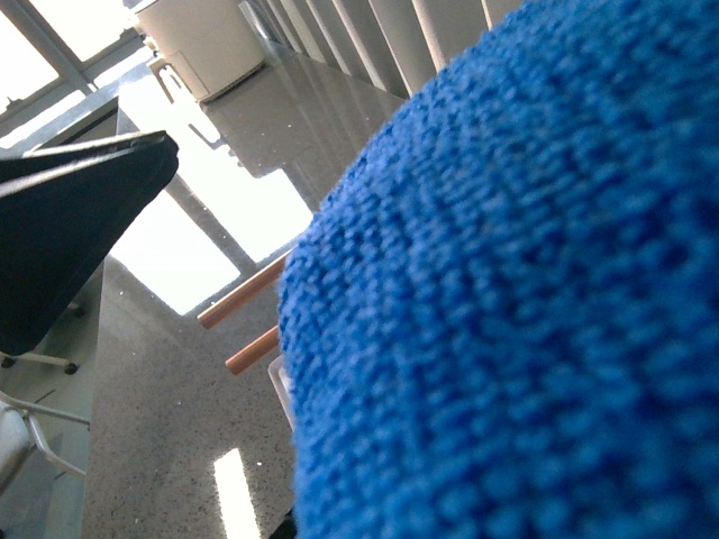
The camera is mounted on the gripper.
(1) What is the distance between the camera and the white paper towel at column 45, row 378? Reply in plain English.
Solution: There isn't a white paper towel in this view.
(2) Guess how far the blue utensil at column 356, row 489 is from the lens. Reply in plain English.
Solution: The camera can't see the blue utensil from here.
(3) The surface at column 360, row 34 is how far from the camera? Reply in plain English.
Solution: About 78.9 cm.
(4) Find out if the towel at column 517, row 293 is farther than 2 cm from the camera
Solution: yes
